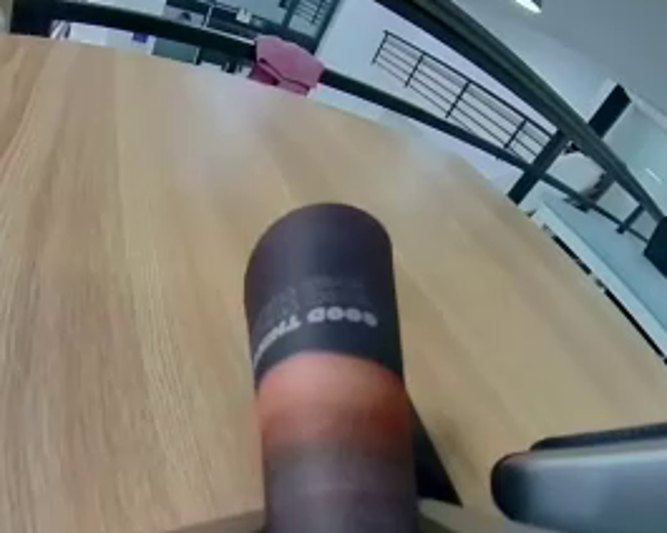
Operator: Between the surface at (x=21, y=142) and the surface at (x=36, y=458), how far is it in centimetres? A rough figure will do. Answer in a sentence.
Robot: The surface at (x=21, y=142) lies at a distance from the surface at (x=36, y=458) of about 22 centimetres.
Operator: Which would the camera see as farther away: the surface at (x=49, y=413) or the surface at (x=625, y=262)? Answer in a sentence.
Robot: Between the surface at (x=49, y=413) and the surface at (x=625, y=262), the more distant from the lens is the surface at (x=625, y=262).
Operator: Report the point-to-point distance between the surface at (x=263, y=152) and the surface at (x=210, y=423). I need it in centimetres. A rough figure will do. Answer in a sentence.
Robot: In the real scene, the surface at (x=263, y=152) and the surface at (x=210, y=423) are separated by 28 centimetres, point to point.
